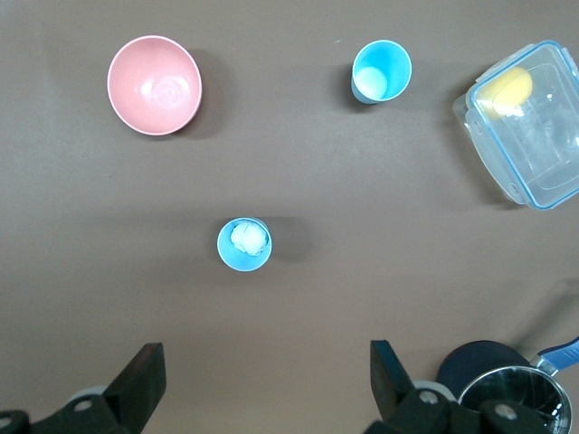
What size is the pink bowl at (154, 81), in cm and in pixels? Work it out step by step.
Physical size ≈ 13.2 cm
Edge pixels: (119, 50), (189, 120)
Size in the image = √((189 − 119)² + (120 − 50)²) = 99 px
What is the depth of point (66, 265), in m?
0.587
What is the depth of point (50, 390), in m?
0.621
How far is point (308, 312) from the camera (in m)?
0.587
